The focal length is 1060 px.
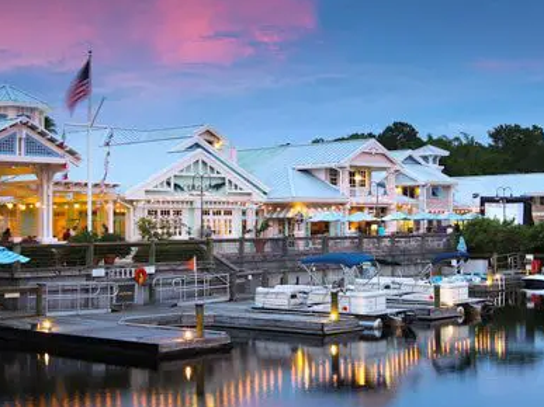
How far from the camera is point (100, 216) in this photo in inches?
2267

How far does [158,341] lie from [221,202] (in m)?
33.1

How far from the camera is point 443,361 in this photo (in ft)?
97.8

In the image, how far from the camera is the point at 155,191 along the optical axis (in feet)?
191

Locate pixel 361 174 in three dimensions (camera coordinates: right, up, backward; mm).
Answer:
(6314, 2022, -73992)

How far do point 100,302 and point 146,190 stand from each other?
64.4 feet

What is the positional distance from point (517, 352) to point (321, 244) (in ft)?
72.6

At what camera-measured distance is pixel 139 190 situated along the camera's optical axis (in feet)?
187

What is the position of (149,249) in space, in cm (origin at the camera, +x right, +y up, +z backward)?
(-486, -183, -4278)

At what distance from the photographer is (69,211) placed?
57.9 m

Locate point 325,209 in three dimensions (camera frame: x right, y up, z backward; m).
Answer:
(3.53, -0.42, -69.69)

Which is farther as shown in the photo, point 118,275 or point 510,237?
point 510,237

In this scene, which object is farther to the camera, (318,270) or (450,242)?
(450,242)

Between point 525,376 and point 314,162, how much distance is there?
1835 inches

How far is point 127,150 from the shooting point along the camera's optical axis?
6596 cm

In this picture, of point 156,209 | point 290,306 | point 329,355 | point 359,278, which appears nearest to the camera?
point 329,355

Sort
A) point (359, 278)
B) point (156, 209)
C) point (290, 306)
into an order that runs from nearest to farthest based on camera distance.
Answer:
point (290, 306) → point (359, 278) → point (156, 209)

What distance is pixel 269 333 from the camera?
3528 cm

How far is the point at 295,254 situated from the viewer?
50961mm

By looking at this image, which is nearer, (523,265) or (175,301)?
(175,301)

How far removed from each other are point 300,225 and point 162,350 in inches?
1560

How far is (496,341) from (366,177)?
40.7 m

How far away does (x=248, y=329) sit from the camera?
36.0 meters
